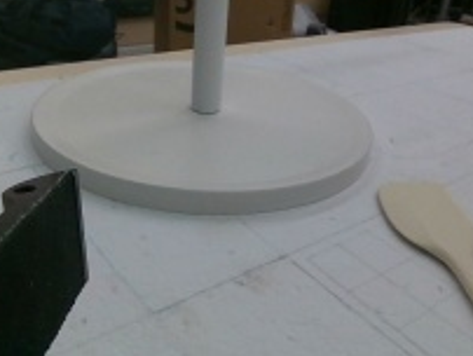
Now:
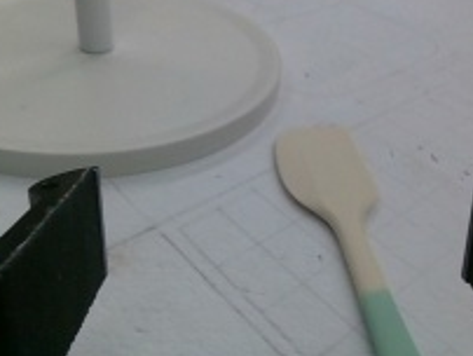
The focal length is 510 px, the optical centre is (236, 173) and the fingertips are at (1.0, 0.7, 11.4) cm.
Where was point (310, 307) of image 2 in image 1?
[441, 329]
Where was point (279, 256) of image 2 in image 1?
[403, 285]
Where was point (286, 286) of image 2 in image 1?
[415, 310]
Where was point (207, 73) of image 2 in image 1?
[308, 133]
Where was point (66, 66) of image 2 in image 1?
[183, 122]
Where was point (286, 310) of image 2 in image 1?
[420, 330]
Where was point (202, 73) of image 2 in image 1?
[303, 133]
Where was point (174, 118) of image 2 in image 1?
[287, 167]
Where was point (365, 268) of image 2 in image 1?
out of view
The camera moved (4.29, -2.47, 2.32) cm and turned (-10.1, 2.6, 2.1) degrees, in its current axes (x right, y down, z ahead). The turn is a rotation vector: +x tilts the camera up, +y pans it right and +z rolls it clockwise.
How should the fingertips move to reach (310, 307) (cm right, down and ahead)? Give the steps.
In image 1: (441, 329)
Lens distortion: small
Corrected for the turn = (441, 329) rotated by (10.1, -2.6, -2.1) degrees = (412, 226)
Shift in x = 412 - 310 = 102 px
Pixels from centre = 412 - 236 = 176 px
Depth = (focal length * move right - pixels from centre * move ahead) / shift = (510 * 4.29 - 176 * 2.32) / 102 = (2187.9 - 408.32) / 102 = 1779.58 / 102 = 17.4 cm
Right of the camera = (x - centre x) * depth / focal length = (310 - 236) * 17.4 / 510 = 2.5 cm
Down from the camera = (y - centre y) * depth / focal length = (307 - 173) * 17.4 / 510 = 4.6 cm
Offset = (right, down, depth) - fingertips = (2.5, 4.6, 17.4) - (1.0, 0.7, 11.4) = (1.5, 3.9, 6.0) cm
Would closing now pinch that exact spot? no
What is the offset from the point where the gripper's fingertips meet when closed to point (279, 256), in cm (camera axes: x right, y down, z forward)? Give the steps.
In image 1: (403, 285)
Lens distortion: small
Corrected for the turn = (403, 285) rotated by (10.1, -2.6, -2.1) degrees = (377, 187)
Shift in x = 377 - 279 = 98 px
Pixels from centre = 377 - 236 = 141 px
Depth = (focal length * move right - pixels from centre * move ahead) / shift = (510 * 4.29 - 141 * 2.32) / 98 = (2187.9 - 327.12) / 98 = 1860.78 / 98 = 19.0 cm
Right of the camera = (x - centre x) * depth / focal length = (279 - 236) * 19.0 / 510 = 1.6 cm
Down from the camera = (y - centre y) * depth / focal length = (256 - 173) * 19.0 / 510 = 3.1 cm
Offset = (right, down, depth) - fingertips = (1.6, 3.1, 19.0) - (1.0, 0.7, 11.4) = (0.6, 2.4, 7.6) cm
Would closing now pinch that exact spot? no
